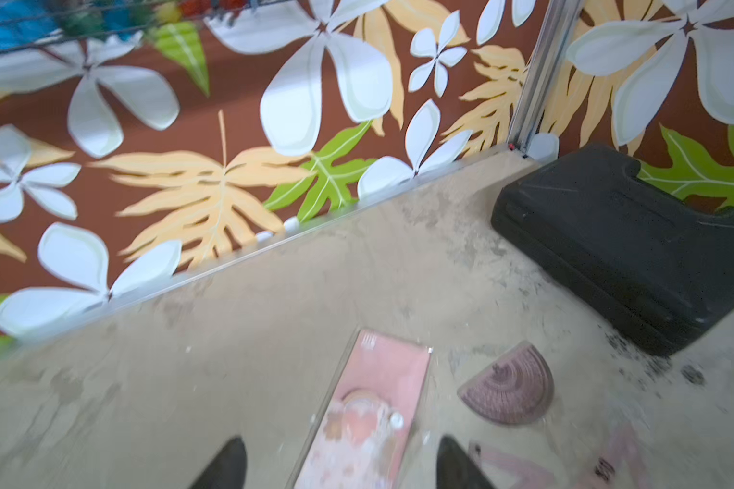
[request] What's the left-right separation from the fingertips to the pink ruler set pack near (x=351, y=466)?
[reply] Right: 0.007m.
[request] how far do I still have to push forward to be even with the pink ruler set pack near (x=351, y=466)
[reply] Roughly 0.120m.
